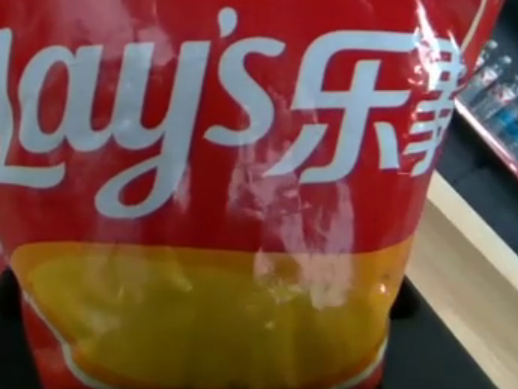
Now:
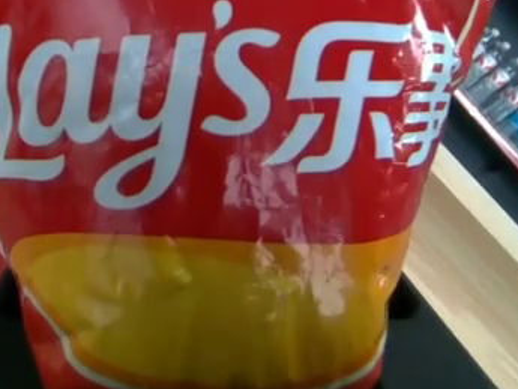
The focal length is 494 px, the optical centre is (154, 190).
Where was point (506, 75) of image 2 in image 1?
[494, 74]
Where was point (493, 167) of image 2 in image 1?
[482, 164]
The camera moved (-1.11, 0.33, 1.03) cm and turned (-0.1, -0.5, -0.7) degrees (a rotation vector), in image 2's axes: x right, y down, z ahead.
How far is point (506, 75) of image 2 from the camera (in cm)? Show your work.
In image 1: (494, 74)
Lens distortion: small
With the camera's turn undone = (494, 74) rotated by (0.1, 0.5, 0.7) degrees = (502, 77)
Parallax in x = 502 − 506 = -4 px, too small to triangulate
Estimated depth ≈ 191.5 cm
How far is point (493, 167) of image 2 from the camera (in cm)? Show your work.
In image 1: (482, 164)
Lens distortion: small
With the camera's turn undone = (482, 164) rotated by (0.1, 0.5, 0.7) degrees = (489, 167)
Parallax in x = 489 − 493 = -4 px, too small to triangulate
Estimated depth ≈ 196.4 cm
